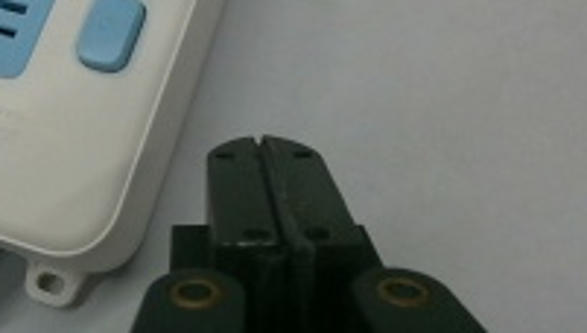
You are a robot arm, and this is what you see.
(1) What's the z-distance of the power strip at (42, 16) from the camera? Tell me briefly.
Solution: The camera is separated from the power strip at (42, 16) by 13.6 cm.
(2) Let me know the depth of point (532, 267). Tell me briefly.
Solution: In camera coordinates, point (532, 267) has a depth of 15.5 cm.
(3) What is the distance between the camera and point (162, 77)? Tell me briefly.
Solution: The distance between the lens and point (162, 77) is 13.4 cm.
(4) I want to know how far point (474, 261) is from the camera. Tell me briefly.
Solution: Looking through the camera, point (474, 261) is about 15.5 cm away.
